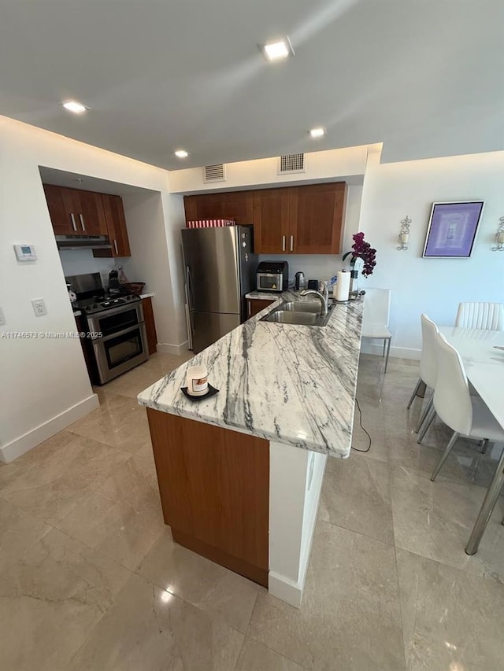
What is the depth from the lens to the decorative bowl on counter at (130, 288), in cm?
360.7
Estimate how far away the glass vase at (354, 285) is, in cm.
316.6
